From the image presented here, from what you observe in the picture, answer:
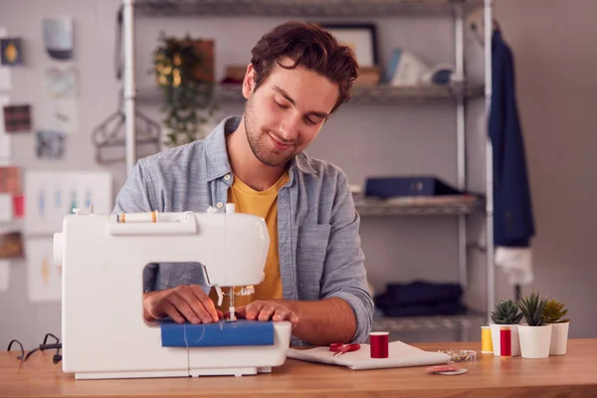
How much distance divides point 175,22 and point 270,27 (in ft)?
1.49

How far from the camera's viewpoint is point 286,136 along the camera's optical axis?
6.81ft

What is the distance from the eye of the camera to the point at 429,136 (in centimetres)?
408

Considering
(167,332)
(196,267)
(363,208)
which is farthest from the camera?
(363,208)

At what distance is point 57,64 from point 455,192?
1.98 m

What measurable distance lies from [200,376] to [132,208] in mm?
595

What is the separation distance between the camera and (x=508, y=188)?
11.8 ft

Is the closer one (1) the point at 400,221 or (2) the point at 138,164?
(2) the point at 138,164

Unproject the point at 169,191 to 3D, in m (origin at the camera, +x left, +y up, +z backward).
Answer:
(0.34, 0.02, -2.16)

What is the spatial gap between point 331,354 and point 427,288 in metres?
2.06

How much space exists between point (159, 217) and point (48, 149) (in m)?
2.44

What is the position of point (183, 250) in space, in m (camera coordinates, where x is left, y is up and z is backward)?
(0.23, -0.10, -1.68)

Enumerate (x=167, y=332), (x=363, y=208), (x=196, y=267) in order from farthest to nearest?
(x=363, y=208) > (x=196, y=267) > (x=167, y=332)

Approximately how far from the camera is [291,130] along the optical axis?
6.79 ft

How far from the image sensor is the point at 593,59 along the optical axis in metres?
4.14

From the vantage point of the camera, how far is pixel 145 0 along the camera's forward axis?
142 inches

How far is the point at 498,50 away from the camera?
3.66m

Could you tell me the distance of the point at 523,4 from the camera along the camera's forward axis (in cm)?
409

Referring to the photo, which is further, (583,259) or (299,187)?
(583,259)

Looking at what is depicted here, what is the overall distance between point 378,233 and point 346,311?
203 cm

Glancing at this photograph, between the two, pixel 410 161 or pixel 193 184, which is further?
pixel 410 161

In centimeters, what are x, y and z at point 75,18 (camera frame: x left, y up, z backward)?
(107, 87, -395)

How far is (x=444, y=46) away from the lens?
13.4 feet
